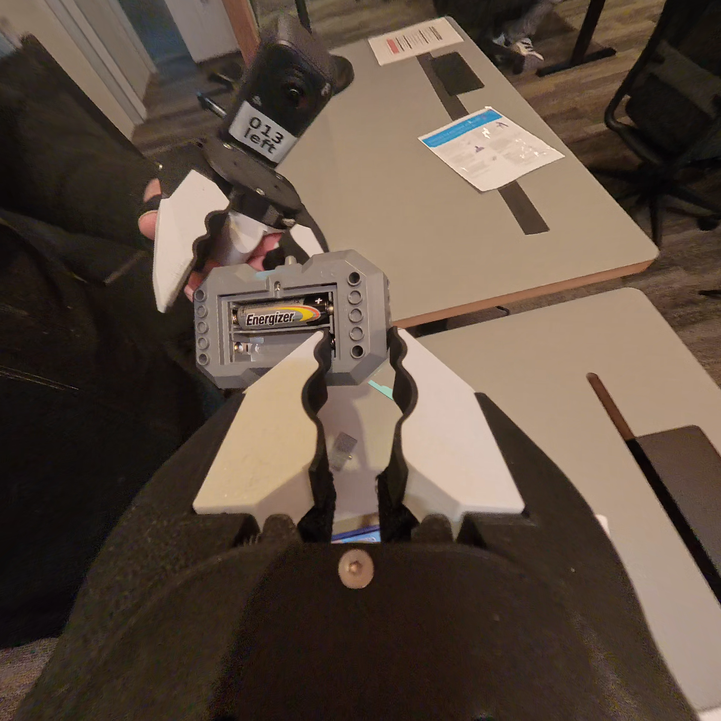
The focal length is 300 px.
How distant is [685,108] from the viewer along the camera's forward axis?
1084 millimetres

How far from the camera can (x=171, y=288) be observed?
137mm

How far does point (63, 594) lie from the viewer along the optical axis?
0.26m

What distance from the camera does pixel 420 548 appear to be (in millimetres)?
53

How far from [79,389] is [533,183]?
2.754 feet

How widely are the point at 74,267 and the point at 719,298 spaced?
2.62m

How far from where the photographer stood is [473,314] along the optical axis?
64.0 cm

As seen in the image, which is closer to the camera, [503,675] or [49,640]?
[503,675]

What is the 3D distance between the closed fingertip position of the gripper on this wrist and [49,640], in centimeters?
191.4

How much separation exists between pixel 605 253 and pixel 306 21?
105.1 centimetres

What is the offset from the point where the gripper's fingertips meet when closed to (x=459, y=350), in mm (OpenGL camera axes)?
(194, 5, -442)

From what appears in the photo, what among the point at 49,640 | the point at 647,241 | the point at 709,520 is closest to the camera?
the point at 709,520

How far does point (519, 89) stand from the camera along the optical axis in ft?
7.38

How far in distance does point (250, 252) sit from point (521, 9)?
10.481ft

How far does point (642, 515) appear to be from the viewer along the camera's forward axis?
17.17 inches

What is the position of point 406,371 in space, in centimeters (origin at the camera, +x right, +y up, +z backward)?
(1.6, -0.4, -10.3)

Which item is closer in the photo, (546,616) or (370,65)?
(546,616)

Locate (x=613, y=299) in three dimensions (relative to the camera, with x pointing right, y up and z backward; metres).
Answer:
(0.494, 0.120, -0.590)

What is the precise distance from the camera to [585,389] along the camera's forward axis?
52.5 centimetres

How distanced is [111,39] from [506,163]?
14.466 feet

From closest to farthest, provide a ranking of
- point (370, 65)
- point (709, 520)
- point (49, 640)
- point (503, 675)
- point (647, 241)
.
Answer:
point (503, 675)
point (709, 520)
point (647, 241)
point (370, 65)
point (49, 640)

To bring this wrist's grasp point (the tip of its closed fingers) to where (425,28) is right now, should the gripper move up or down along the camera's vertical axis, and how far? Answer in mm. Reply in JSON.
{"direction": "up", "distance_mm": 1157}

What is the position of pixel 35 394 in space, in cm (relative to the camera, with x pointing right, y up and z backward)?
(-23.3, -2.5, -21.7)

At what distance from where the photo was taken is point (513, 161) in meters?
0.70

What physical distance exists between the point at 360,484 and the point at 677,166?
161.9 centimetres

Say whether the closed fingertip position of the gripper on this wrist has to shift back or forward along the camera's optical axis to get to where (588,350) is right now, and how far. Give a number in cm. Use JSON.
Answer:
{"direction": "forward", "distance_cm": 40.2}

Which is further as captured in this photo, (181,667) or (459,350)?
(459,350)
